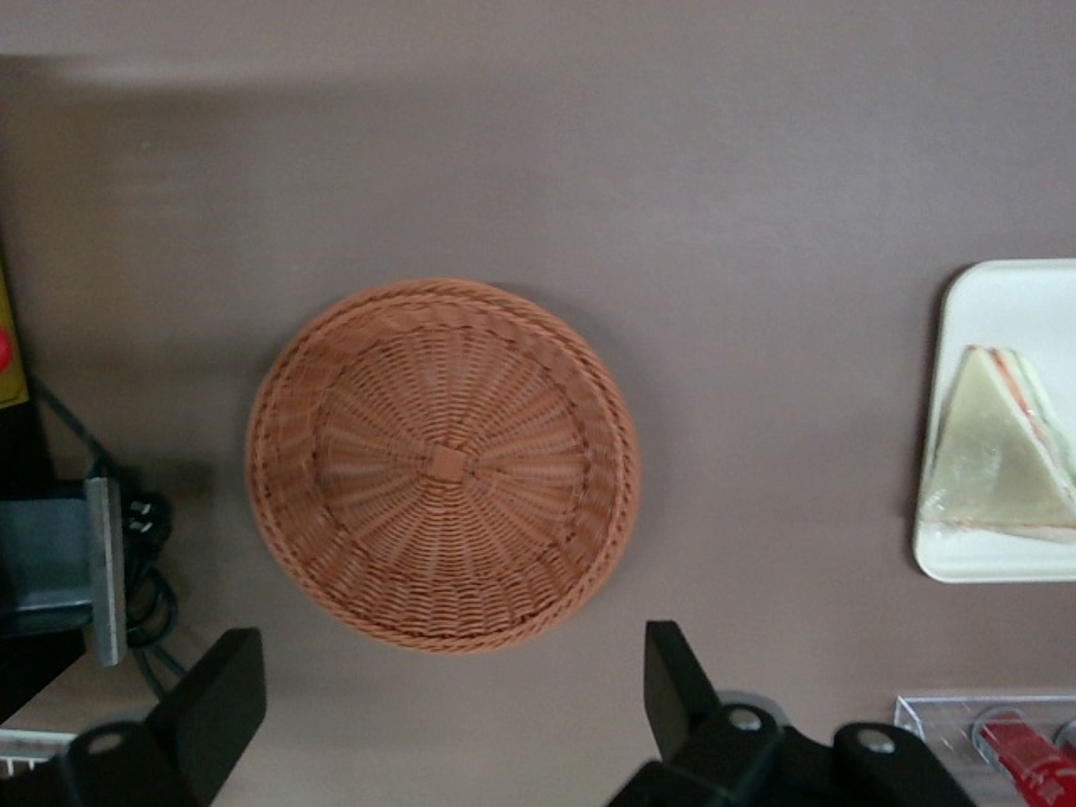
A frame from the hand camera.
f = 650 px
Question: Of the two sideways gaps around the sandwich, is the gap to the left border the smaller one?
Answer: no

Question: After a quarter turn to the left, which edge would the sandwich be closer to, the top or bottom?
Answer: top

